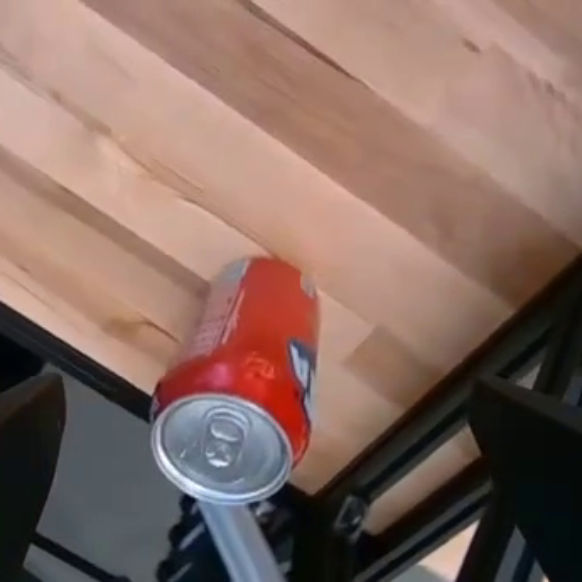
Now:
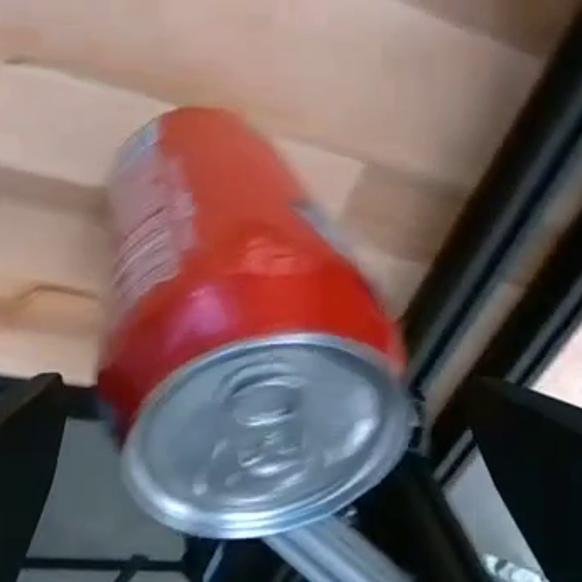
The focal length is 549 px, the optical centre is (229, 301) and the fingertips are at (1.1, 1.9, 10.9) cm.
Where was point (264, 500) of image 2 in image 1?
[209, 480]
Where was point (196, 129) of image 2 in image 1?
[262, 279]
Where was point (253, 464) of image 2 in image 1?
[210, 456]
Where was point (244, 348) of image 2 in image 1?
[228, 399]
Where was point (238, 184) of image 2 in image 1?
[267, 320]
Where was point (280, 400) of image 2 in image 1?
[234, 431]
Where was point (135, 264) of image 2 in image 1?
[199, 339]
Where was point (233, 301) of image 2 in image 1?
[231, 376]
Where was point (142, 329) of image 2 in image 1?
[187, 370]
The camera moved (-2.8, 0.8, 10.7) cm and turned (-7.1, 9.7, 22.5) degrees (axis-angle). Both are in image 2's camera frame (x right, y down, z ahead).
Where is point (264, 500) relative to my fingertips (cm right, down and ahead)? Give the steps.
Same point in image 1: (209, 480)
Lens distortion: small
With the camera's turn undone = (209, 480) rotated by (7.1, -9.7, -22.5) degrees = (175, 422)
Parallax in x = 175 - 264 = -89 px
Pixels from centre = 175 - 229 = -54 px
Depth = (focal length × move right - pixels from centre × move ahead) / parallax = (549 × (-2.8) - (-54) × 10.7) / (-89) = (-1537.2 - (-577.8)) / (-89) = -959.4 / (-89) = 10.8 cm
Right of the camera = (x - centre x) × depth / focal length = (264 - 229) × 10.8 / 549 = 0.7 cm
Down from the camera = (y - centre y) × depth / focal length = (500 - 301) × 10.8 / 549 = 3.9 cm
From the fingertips = (right, down, depth) - fingertips = (0.7, 3.9, 10.8) - (1.1, 1.9, 10.9) = (-0.4, 2.0, -0.1) cm
Between the fingers? no
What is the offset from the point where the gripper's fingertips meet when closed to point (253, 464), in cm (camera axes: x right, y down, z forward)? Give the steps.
Same point in image 1: (210, 456)
Lens distortion: small
With the camera's turn undone = (210, 456) rotated by (7.1, -9.7, -22.5) degrees = (167, 401)
Parallax in x = 167 - 253 = -86 px
Pixels from centre = 167 - 229 = -62 px
Depth = (focal length × move right - pixels from centre × move ahead) / parallax = (549 × (-2.8) - (-62) × 10.7) / (-86) = (-1537.2 - (-663.4)) / (-86) = -873.8 / (-86) = 10.2 cm
Right of the camera = (x - centre x) × depth / focal length = (253 - 229) × 10.2 / 549 = 0.4 cm
Down from the camera = (y - centre y) × depth / focal length = (464 - 301) × 10.2 / 549 = 3.0 cm
From the fingertips = (right, down, depth) - fingertips = (0.4, 3.0, 10.2) - (1.1, 1.9, 10.9) = (-0.7, 1.1, -0.7) cm
Between the fingers? yes
